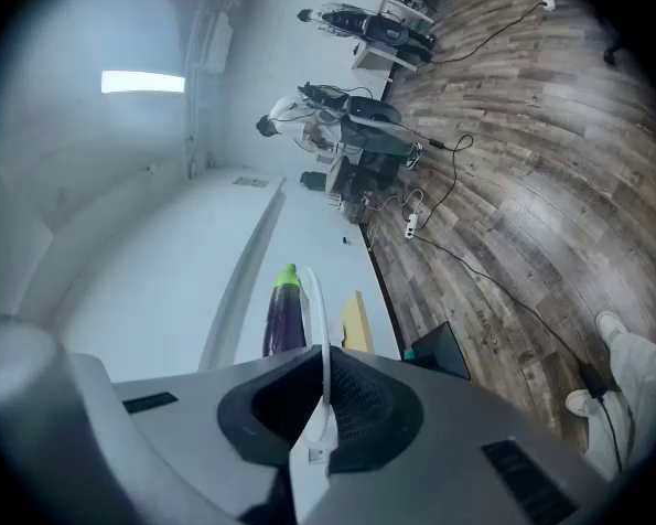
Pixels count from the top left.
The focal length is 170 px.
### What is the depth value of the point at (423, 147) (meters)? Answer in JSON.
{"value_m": 1.376}

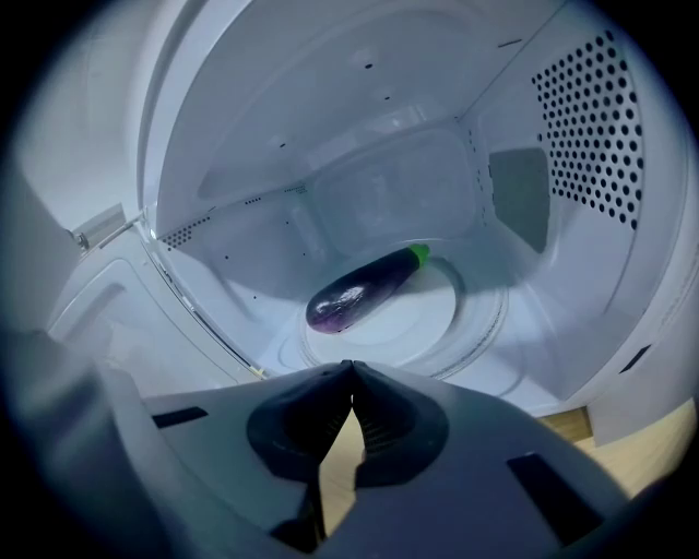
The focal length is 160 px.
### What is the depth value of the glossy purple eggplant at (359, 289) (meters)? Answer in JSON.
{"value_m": 0.160}

